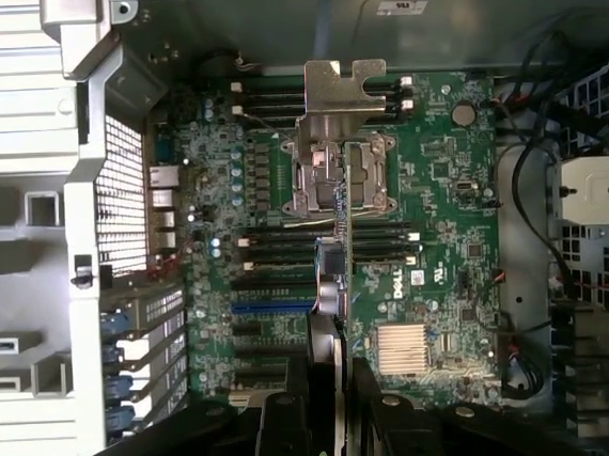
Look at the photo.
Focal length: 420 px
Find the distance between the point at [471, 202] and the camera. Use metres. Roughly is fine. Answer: Somewhere near 0.38 m.
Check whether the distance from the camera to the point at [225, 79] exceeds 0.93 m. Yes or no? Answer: no
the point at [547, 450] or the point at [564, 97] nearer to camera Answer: It's the point at [547, 450].
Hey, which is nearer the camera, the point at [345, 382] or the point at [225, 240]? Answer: Looks like the point at [345, 382].
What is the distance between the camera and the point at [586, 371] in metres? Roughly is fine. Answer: Depth: 0.31 m.
